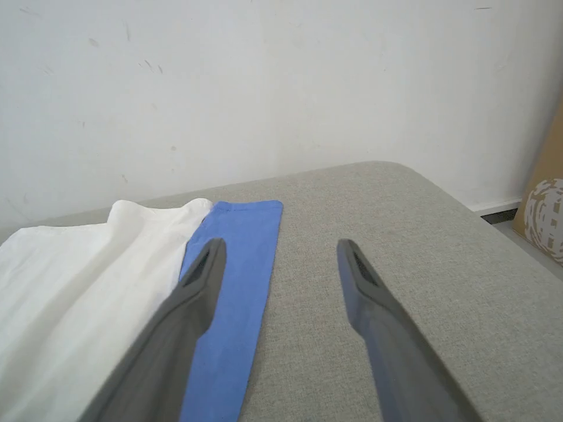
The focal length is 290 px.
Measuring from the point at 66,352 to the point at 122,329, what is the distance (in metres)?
0.052

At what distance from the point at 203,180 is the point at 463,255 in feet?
1.708

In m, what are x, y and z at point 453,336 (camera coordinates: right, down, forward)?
(0.140, 0.103, 0.234)

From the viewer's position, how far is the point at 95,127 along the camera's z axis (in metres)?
0.558

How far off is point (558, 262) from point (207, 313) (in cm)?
92.9

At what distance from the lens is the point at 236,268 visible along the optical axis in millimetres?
313

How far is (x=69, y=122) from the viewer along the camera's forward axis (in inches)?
21.45

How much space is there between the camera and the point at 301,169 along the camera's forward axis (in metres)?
0.673

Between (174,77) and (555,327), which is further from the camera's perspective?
(174,77)

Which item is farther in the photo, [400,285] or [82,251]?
[82,251]

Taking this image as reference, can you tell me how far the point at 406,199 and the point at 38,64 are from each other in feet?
2.120

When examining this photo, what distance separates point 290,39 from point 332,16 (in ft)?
0.275

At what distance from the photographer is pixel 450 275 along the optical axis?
0.931 feet

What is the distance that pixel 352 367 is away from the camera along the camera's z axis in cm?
22.4

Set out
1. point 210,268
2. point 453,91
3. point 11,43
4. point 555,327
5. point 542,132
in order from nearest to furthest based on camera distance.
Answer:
point 210,268
point 555,327
point 11,43
point 453,91
point 542,132

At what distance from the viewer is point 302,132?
623 mm

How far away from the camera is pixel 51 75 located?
49.6cm

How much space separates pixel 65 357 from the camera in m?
0.250

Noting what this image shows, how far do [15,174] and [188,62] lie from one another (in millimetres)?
437

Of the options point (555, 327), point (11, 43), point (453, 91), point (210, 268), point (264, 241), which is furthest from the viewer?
point (453, 91)

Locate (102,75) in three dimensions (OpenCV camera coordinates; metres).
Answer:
(-0.320, -0.242, 0.509)

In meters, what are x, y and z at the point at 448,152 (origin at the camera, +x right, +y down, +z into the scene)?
(0.412, -0.145, 0.708)
